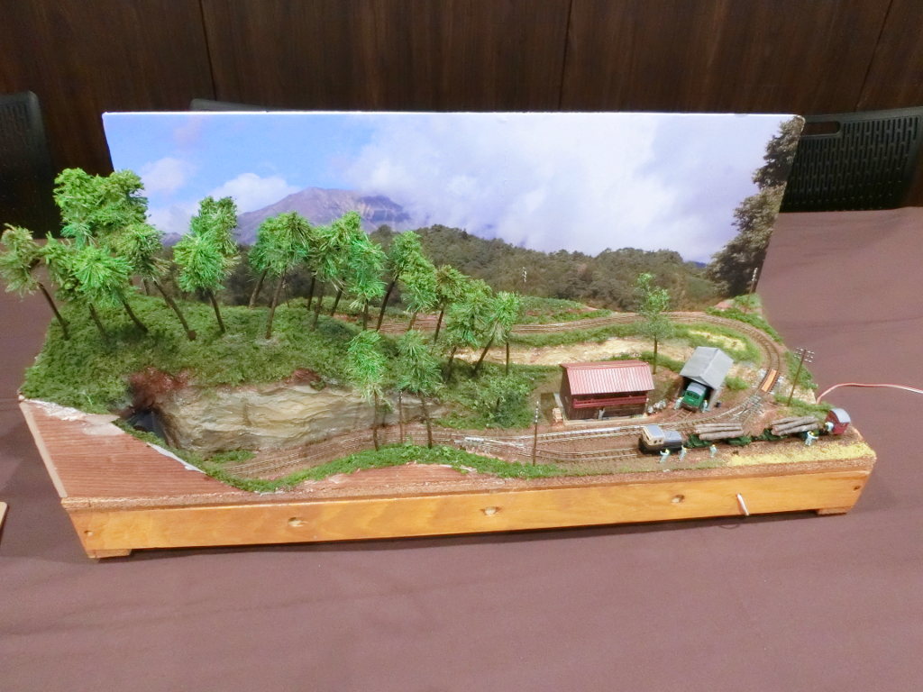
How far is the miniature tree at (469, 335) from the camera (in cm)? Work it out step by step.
Endpoints: (474, 279), (449, 380)
True size ≈ 12.5 cm
Size in pixels = √((474 − 449)² + (380 − 279)²) = 104 px
Focal length ≈ 670 px
Distance = focal length × true size / size in pixels = 670 × 12.5 / 104 = 80.5 cm
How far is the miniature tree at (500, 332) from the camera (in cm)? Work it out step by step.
Endpoints: (498, 292), (477, 372)
True size ≈ 10.1 cm
Size in pixels = √((498 − 477)² + (372 − 292)²) = 83 px
Distance = focal length × true size / size in pixels = 670 × 10.1 / 83 = 81.5 cm
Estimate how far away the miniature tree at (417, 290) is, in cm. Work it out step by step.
Endpoints: (427, 259), (409, 330)
True size ≈ 8.9 cm
Size in pixels = √((427 − 409)² + (330 − 259)²) = 73 px
Distance = focal length × true size / size in pixels = 670 × 8.9 / 73 = 81.7 cm
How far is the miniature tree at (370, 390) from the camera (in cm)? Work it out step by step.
Endpoints: (376, 331), (376, 449)
True size ≈ 12.5 cm
Size in pixels = 449 − 331 = 118 px
Distance = focal length × true size / size in pixels = 670 × 12.5 / 118 = 71.0 cm
